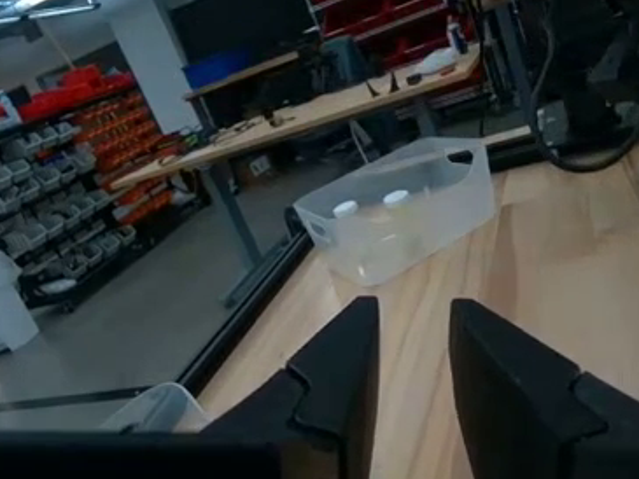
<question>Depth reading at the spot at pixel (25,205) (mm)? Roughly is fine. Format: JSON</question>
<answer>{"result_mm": 4042}</answer>
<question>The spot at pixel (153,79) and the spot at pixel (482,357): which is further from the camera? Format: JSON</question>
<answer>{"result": "spot at pixel (153,79)"}</answer>
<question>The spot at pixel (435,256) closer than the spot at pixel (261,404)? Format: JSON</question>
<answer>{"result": false}</answer>
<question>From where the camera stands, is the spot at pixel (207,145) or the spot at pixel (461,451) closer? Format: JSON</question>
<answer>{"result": "spot at pixel (461,451)"}</answer>
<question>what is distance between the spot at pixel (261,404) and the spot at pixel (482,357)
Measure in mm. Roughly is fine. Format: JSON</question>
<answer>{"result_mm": 34}</answer>
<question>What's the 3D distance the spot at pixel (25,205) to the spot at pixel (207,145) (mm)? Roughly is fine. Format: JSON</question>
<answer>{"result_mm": 1936}</answer>
